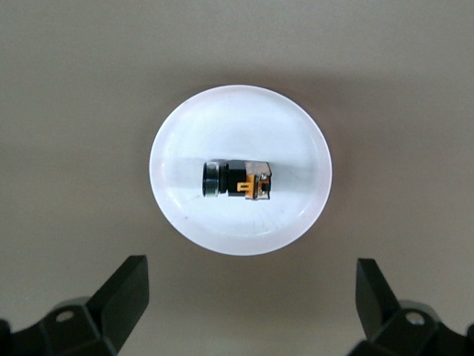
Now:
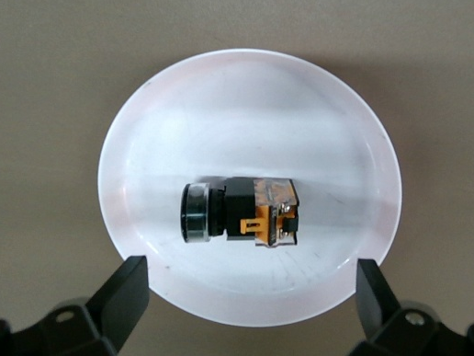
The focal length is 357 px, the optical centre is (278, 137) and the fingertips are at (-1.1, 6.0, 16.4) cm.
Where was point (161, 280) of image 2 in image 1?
[182, 225]
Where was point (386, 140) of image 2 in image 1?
[323, 140]
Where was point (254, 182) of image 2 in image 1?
[245, 163]
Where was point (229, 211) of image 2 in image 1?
[230, 178]
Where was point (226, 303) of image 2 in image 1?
[223, 241]
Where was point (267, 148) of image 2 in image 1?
[254, 142]
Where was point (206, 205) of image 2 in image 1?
[217, 174]
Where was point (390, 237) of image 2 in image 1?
[325, 199]
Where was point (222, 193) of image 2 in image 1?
[226, 168]
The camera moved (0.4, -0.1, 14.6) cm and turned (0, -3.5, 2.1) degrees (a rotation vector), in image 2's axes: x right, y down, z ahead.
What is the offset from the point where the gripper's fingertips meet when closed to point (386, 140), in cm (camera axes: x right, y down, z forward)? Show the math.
Same point in image 1: (323, 140)
Lens distortion: small
Corrected for the turn = (323, 140) rotated by (0, 3.5, -2.1) degrees = (345, 138)
Shift in x = 345 - 386 = -41 px
Pixels from centre = 345 - 278 = 67 px
Depth = (focal length * move right - pixels from centre * move ahead) / shift = (357 * 0.4 - 67 * 14.6) / (-41) = (142.8 - 978.2) / (-41) = -835.4 / (-41) = 20.4 cm
Right of the camera = (x - centre x) * depth / focal length = (386 - 278) * 20.4 / 357 = 6.2 cm
Down from the camera = (y - centre y) * depth / focal length = (140 - 137) * 20.4 / 357 = 0.2 cm
Offset = (right, down, depth) - fingertips = (6.2, 0.2, 20.4) - (-1.1, 6.0, 16.4) = (7.3, -5.8, 4.0) cm
Between the fingers? no
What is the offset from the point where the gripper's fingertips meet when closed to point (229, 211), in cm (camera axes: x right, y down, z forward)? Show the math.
Same point in image 1: (230, 178)
Lens distortion: small
Corrected for the turn = (230, 178) rotated by (0, 3.5, -2.1) degrees = (254, 179)
Shift in y = 179 - 211 = -32 px
Pixels from centre = 179 - 137 = 42 px
Depth = (focal length * move down - pixels from centre * move ahead) / shift = (357 * (-0.1) - 42 * 14.6) / (-32) = (-35.7 - 613.2) / (-32) = -648.9 / (-32) = 20.3 cm
Right of the camera = (x - centre x) * depth / focal length = (229 - 278) * 20.3 / 357 = -2.8 cm
Down from the camera = (y - centre y) * depth / focal length = (211 - 137) * 20.3 / 357 = 4.2 cm
Offset = (right, down, depth) - fingertips = (-2.8, 4.2, 20.3) - (-1.1, 6.0, 16.4) = (-1.7, -1.8, 3.9) cm
Between the fingers? no
